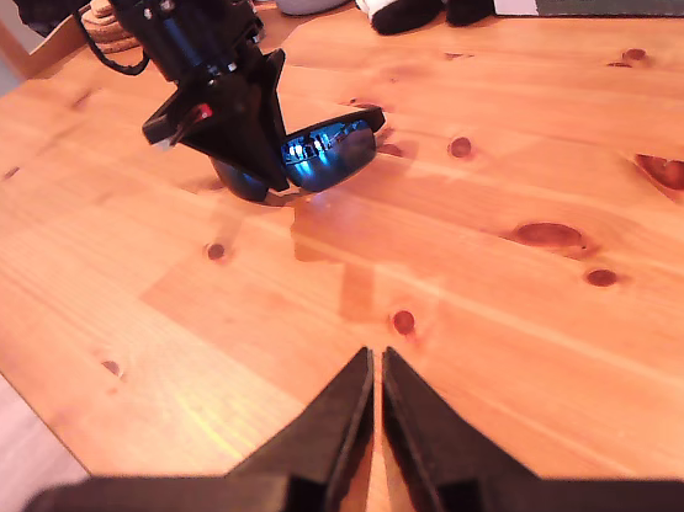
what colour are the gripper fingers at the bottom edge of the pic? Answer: Dark brown or black
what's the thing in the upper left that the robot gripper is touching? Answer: It's a pair of sunglasses with mirrored lenses.
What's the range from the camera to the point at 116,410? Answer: roughly 12.5 inches
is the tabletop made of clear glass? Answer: No, it's wood with knots.
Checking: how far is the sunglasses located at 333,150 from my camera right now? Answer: roughly 14.7 inches
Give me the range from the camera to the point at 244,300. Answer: roughly 13.7 inches
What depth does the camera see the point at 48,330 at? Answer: roughly 15.2 inches
